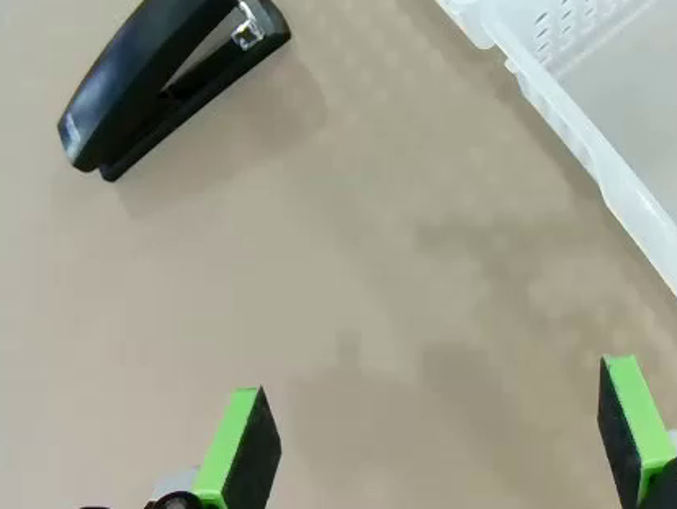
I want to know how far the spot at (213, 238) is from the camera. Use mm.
275
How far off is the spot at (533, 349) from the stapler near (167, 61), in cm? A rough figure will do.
19
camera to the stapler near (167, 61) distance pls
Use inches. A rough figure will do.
9
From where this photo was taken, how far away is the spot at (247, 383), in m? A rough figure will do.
0.27
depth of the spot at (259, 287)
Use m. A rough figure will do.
0.27
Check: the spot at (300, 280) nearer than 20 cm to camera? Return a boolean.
false
